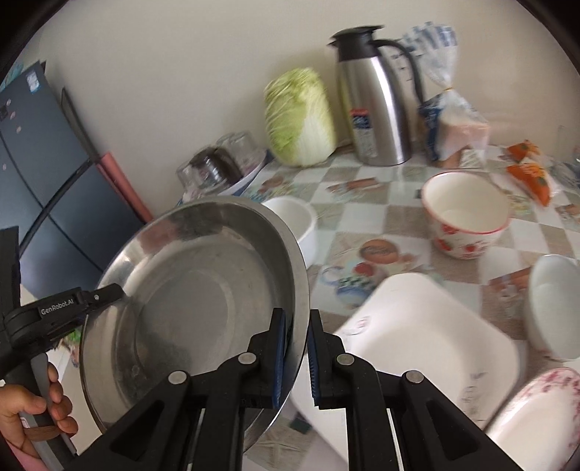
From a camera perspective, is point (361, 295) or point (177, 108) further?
point (177, 108)

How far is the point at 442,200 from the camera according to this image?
247 mm

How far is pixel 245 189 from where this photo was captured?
51.5 cm

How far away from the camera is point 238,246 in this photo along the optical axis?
193 mm

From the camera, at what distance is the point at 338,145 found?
522mm

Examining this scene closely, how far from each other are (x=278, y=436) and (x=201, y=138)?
86.1 cm

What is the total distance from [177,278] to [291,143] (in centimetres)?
33.7

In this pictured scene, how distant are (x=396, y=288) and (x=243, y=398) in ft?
0.586

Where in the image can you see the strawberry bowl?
(465, 224)

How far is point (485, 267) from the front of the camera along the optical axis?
188 mm

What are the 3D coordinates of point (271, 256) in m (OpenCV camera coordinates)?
(-0.014, 0.015, 0.166)

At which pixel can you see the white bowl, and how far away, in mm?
(299, 224), 292 mm

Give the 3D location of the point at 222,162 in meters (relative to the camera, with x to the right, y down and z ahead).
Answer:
(-0.160, -0.175, 0.504)

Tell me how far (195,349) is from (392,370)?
167 millimetres

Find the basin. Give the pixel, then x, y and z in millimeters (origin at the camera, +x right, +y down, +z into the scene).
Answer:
(200, 302), at (-74, 54, 171)

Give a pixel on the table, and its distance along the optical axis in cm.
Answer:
(381, 224), 29.6 cm

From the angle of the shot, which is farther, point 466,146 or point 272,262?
point 466,146

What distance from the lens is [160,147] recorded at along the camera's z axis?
2.791 feet

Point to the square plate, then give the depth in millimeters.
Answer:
[429,335], 165 millimeters

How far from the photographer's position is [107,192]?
1024 millimetres

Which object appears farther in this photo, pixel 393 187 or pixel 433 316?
pixel 393 187

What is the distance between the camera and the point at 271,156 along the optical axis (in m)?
0.612
